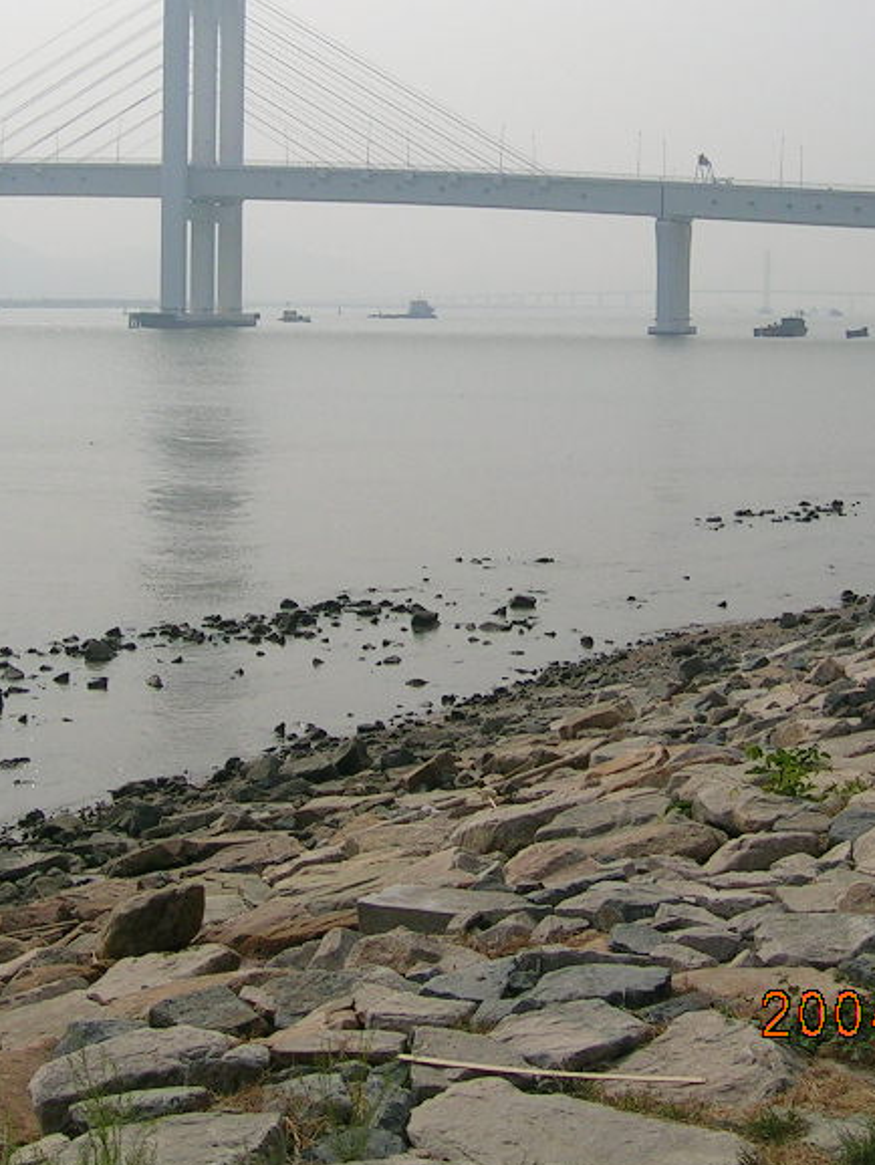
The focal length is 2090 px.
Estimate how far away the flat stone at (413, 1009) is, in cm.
739.2
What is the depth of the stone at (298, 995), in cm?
783.5
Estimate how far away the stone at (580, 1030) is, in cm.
642.5
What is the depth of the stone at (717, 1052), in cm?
599.2
